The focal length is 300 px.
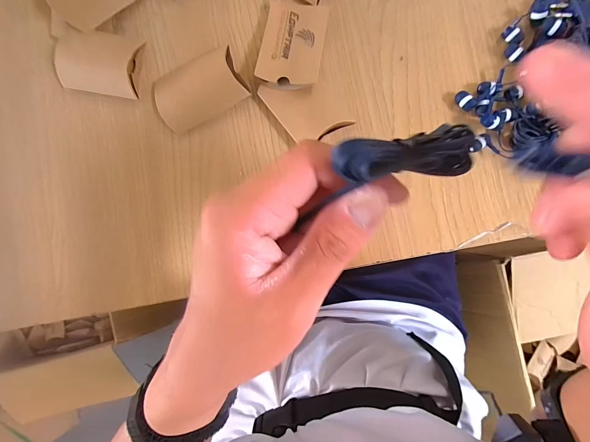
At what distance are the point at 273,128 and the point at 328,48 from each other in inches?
3.69

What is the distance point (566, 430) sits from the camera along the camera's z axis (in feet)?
0.611

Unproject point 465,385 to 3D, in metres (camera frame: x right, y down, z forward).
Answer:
(0.222, 0.215, 0.385)

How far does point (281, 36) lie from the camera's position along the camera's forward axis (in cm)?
27.1

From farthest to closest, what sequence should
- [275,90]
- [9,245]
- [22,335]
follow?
1. [22,335]
2. [9,245]
3. [275,90]

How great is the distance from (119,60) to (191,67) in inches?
2.78

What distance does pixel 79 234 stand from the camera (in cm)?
29.5

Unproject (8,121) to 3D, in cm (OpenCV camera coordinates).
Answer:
(-29.1, -10.2, 30.0)

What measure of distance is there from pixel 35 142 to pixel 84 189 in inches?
2.63

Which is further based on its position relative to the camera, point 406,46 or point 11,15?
point 11,15

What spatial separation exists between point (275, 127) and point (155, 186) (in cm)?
13.3

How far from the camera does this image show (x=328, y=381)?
1.147ft

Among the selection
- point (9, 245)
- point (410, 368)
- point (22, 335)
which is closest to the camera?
point (9, 245)

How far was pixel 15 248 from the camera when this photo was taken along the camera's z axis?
0.980ft

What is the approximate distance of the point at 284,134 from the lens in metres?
0.285

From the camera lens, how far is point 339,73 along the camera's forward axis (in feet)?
0.931

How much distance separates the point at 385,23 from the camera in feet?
0.938

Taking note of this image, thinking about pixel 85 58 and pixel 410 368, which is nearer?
pixel 85 58

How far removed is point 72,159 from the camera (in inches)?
11.77

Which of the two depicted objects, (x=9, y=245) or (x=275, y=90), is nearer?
(x=275, y=90)

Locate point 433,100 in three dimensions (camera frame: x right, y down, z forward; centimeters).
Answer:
(13.1, -11.4, 28.0)

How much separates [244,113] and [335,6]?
5.35 inches

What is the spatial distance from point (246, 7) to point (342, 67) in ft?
0.379
